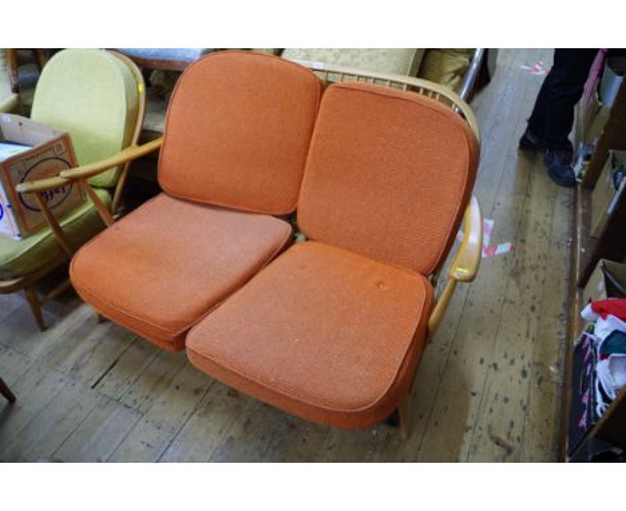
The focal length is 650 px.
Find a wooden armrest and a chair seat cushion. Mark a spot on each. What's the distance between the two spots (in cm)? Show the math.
Wooden armrest: pixel (90, 169), depth ≈ 169.3 cm
Chair seat cushion: pixel (319, 336), depth ≈ 144.1 cm
Gap in the image plane ≈ 71.9 cm
Depth gap = 169.3 − 144.1 = 25.2 cm
Distance = √(gap in the image plane² + depth gap²) = √(71.9² + 25.2²) = 76.2 cm
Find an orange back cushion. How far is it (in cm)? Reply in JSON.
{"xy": [387, 175], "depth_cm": 158.5}
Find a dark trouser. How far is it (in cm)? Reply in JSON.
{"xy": [561, 96], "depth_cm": 241.9}
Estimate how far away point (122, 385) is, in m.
1.755
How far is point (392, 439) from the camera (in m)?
1.638
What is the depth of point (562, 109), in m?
2.448
